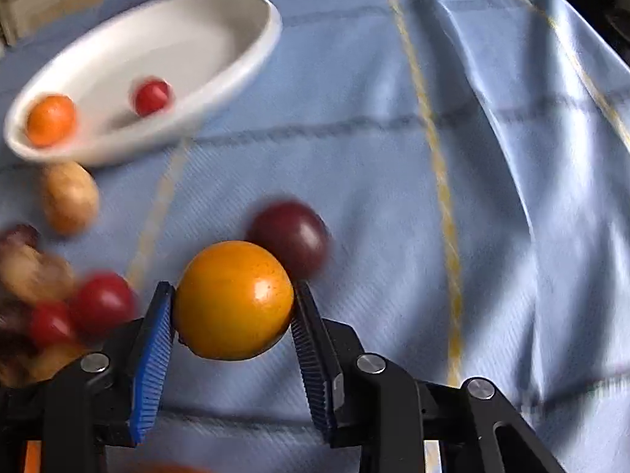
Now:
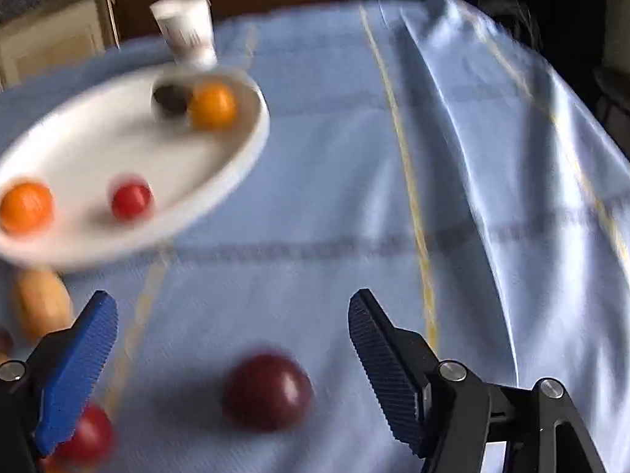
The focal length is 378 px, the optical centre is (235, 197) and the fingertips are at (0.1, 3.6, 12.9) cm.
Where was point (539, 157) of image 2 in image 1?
[540, 54]
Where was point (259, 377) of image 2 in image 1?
[279, 222]
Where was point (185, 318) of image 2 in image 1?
[205, 193]
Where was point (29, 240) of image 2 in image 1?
[55, 145]
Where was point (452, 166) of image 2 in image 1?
[455, 57]
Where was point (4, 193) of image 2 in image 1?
[30, 109]
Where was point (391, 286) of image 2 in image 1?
[402, 157]
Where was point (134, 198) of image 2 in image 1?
[154, 94]
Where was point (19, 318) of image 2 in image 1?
[46, 213]
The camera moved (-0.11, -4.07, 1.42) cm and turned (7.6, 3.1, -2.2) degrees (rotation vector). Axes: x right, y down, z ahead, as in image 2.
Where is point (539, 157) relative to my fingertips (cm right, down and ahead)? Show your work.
In image 1: (540, 54)
Lens distortion: too large to triangulate
Depth ~ 20.6 cm
Right of the camera ~ 22.0 cm
Down from the camera ~ -2.9 cm
Offset = (right, down, depth) - fingertips = (22.0, -2.9, 20.6) - (0.1, 3.6, 12.9) = (21.9, -6.5, 7.7) cm
Between the fingers? no
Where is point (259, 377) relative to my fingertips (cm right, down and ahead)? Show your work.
In image 1: (279, 222)
Lens distortion: too large to triangulate
Depth ~ 13.4 cm
Right of the camera ~ 0.9 cm
Down from the camera ~ 6.9 cm
Offset = (right, down, depth) - fingertips = (0.9, 6.9, 13.4) - (0.1, 3.6, 12.9) = (0.8, 3.3, 0.5) cm
Between the fingers? no
